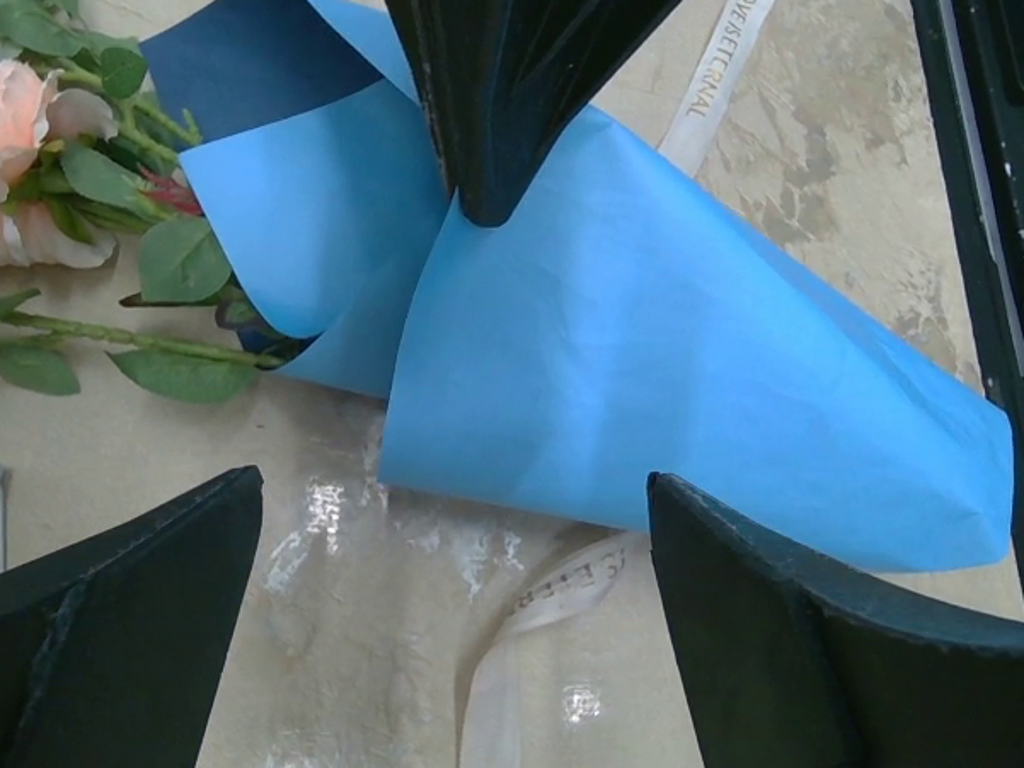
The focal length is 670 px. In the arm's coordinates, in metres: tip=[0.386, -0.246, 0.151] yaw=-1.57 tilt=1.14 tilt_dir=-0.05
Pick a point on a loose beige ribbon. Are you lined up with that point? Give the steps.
Loose beige ribbon: pixel (498, 676)
Where the gripper would land if it went straight down: (428, 530)
Error right in the picture ≈ 0.030 m
Error up in the picture ≈ -0.057 m
Picture right, in the arm's axes = (cos(yaw), sin(yaw)) = (cos(-1.57), sin(-1.57)) = (0.001, -1.000)
Picture up, in the arm's axes = (-sin(yaw), cos(yaw)) = (1.000, 0.001)
Move = error right × picture right + error up × picture up = 0.030 × (0.001, -1.000) + (-0.057) × (1.000, 0.001) = (-0.057, -0.030) m
Goal = tip + move = (0.386, -0.246) + (-0.057, -0.030) = (0.329, -0.276) m
Distance to move = √((-0.057)² + (-0.030)²) = 0.064 m
Lined up (within 0.02 m)? 0.064 ≥ 0.02, so no
